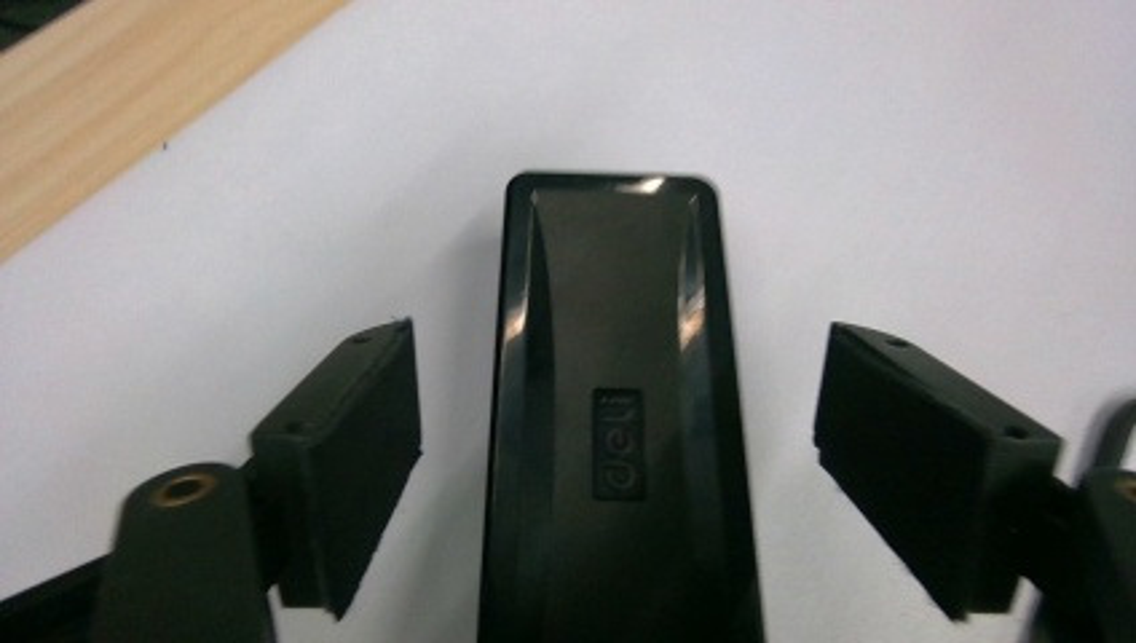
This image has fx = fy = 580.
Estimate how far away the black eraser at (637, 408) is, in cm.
11.2
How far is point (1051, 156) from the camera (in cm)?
17.6
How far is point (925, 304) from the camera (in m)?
0.155
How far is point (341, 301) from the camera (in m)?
0.150
